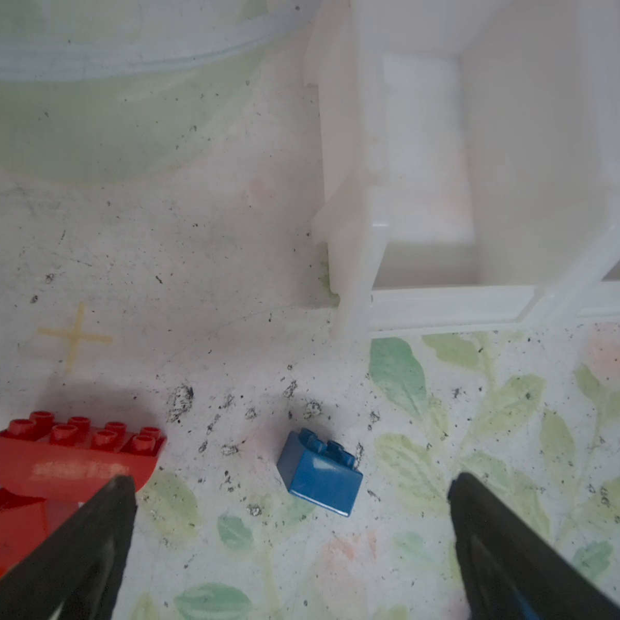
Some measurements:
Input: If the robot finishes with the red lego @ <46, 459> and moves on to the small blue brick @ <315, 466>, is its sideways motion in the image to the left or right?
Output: right
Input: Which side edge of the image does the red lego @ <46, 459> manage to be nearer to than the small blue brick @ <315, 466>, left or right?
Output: left
